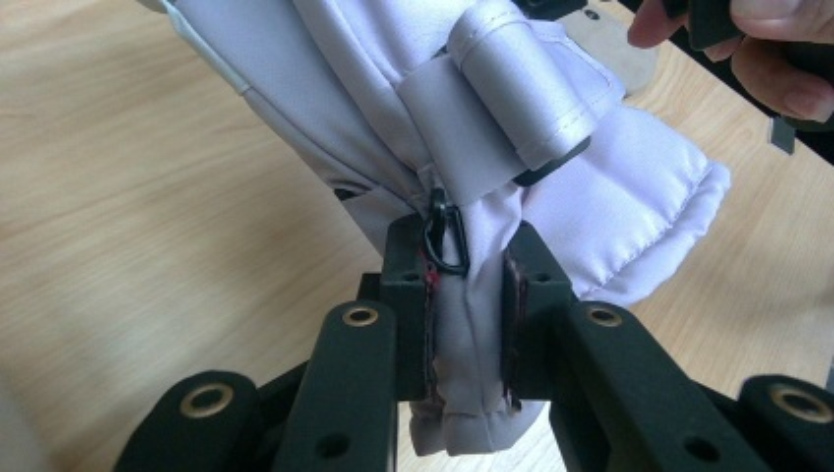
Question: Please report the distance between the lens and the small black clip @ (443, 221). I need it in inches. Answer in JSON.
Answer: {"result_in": 3.6}

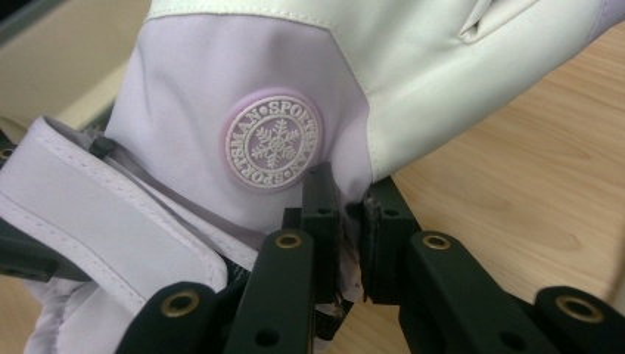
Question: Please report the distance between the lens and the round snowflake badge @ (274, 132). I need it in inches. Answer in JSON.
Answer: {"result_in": 3.5}

